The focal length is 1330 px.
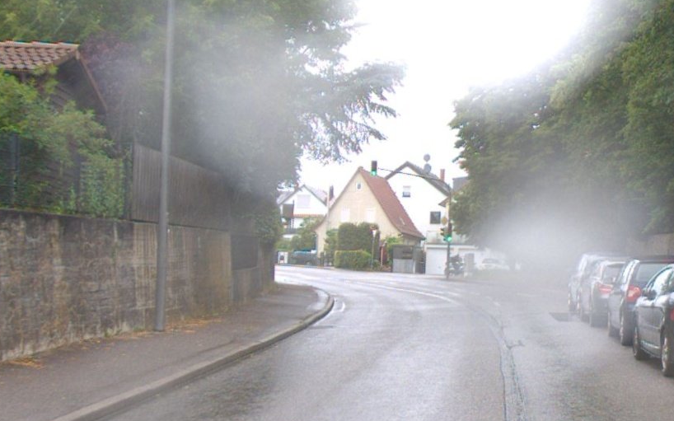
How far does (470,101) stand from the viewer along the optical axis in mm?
65421

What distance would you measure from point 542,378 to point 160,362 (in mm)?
4954

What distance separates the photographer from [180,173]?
25.9m

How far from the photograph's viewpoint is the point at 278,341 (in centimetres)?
2237

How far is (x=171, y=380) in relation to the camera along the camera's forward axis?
1541cm

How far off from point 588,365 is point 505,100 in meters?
44.6

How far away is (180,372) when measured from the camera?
650 inches

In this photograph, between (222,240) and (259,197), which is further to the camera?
(259,197)

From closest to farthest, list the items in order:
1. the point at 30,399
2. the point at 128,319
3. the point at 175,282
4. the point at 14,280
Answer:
the point at 30,399
the point at 14,280
the point at 128,319
the point at 175,282

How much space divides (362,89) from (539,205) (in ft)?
71.8

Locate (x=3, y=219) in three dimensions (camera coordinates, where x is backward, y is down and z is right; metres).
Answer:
(-16.31, 0.11, -3.86)

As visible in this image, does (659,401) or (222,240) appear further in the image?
(222,240)

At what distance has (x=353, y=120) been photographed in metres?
53.6

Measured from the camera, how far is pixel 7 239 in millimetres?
16435

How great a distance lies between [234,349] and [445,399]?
638cm

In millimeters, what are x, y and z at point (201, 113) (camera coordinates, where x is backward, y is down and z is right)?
(-27040, -1820, -2639)

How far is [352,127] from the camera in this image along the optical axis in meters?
55.0

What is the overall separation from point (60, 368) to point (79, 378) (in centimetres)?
83

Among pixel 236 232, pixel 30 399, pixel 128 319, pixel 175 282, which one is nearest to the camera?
pixel 30 399

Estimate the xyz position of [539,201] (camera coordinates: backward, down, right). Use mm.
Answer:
(-71968, -491, 10975)

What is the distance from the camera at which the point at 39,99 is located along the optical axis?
57.9 ft

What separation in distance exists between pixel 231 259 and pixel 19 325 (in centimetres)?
1524

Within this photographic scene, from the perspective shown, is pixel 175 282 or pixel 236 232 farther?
pixel 236 232
